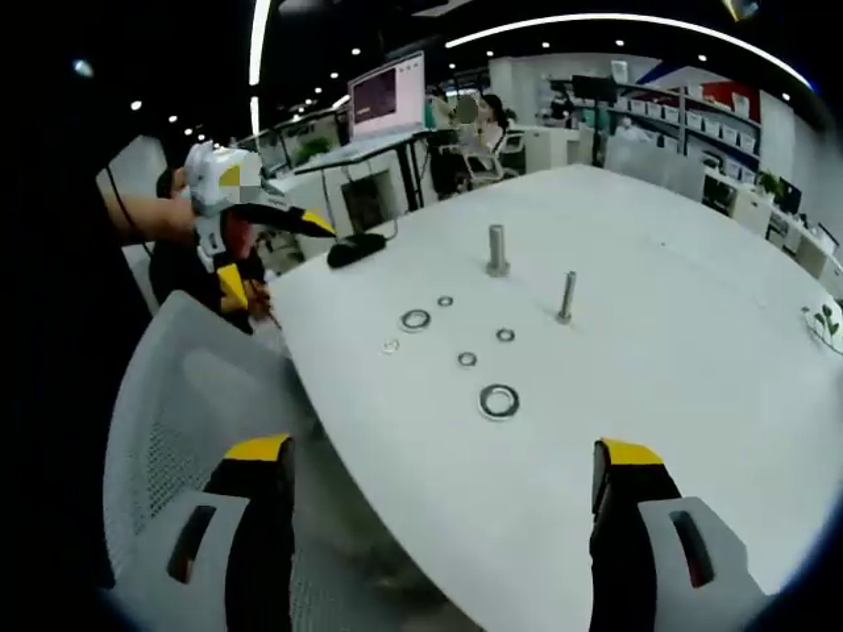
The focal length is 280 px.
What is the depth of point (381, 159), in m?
1.792
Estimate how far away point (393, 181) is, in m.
1.938
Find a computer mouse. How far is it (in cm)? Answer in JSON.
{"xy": [352, 249], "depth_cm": 45.3}
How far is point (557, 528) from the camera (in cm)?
13.7
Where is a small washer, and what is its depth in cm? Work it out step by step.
Location: (505, 391)
Edge pixels: (479, 407), (518, 397)
Span in the image = √((518 - 479)² + (407 - 397)²) = 40 px
Physical span ≈ 3.4 cm
Distance = focal length · physical span / span in the image = 280 · 3.4 / 40 = 23.8 cm
